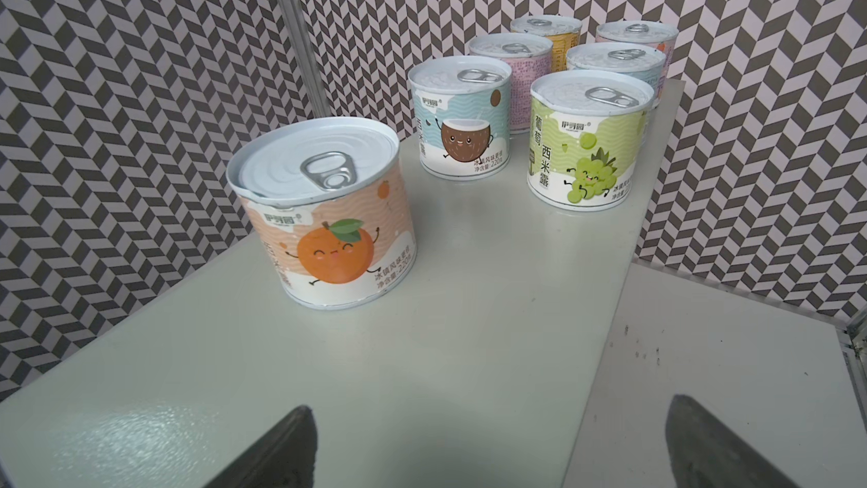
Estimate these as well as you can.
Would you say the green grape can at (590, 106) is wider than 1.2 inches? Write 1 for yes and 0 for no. 1
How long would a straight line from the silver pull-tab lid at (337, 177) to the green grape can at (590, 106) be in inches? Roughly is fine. ~5 inches
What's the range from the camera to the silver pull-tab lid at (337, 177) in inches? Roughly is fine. ~6 inches
